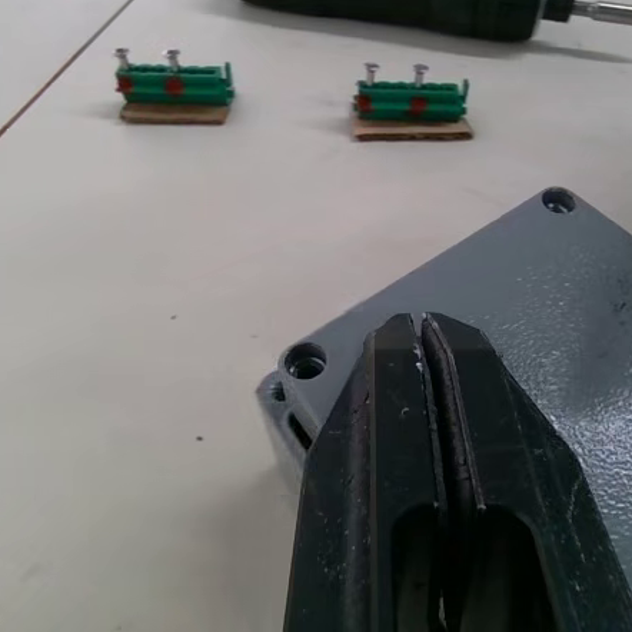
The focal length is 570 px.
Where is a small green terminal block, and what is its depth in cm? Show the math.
Location: (393, 102)
Edges: (358, 91), (467, 95)
Span in the image = √((467 - 358)² + (95 - 91)²) = 109 px
Real span ≈ 4.6 cm
Distance from the camera = focal length · real span / span in the image = 570 · 4.6 / 109 = 24.1 cm
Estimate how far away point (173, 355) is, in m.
0.165
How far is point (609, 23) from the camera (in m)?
0.319
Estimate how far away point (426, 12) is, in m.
0.288
